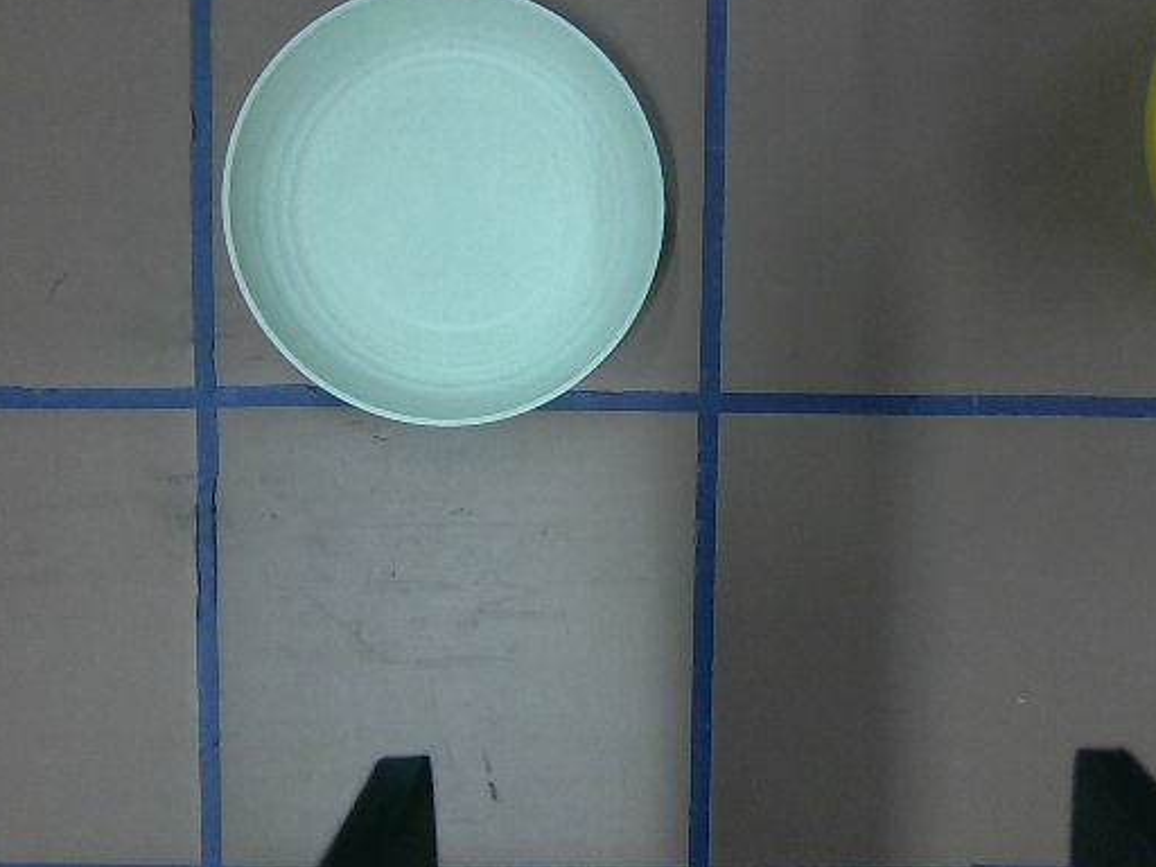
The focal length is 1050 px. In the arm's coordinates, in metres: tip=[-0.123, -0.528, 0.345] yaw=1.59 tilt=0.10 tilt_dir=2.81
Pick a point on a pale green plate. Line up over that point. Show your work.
Pale green plate: at (445, 184)
Going straight down, the gripper lands at: (673, 505)
Error right in the picture: about -0.104 m
Error up in the picture: about 0.156 m
Picture right, in the arm's axes = (cos(yaw), sin(yaw)) = (cos(1.59), sin(1.59)) = (-0.019, 1.000)
Picture up, in the arm's axes = (-sin(yaw), cos(yaw)) = (-1.000, -0.019)
Move = error right * picture right + error up * picture up = -0.104 * (-0.019, 1.000) + 0.156 * (-1.000, -0.019) = (-0.154, -0.107) m
Target = tip + move = (-0.123, -0.528) + (-0.154, -0.107) = (-0.277, -0.635) m
Distance to move = sqrt((-0.154)^2 + (-0.107)^2) = 0.188 m
Already lined up (within 0.02 m)? 0.188 >= 0.02, so no
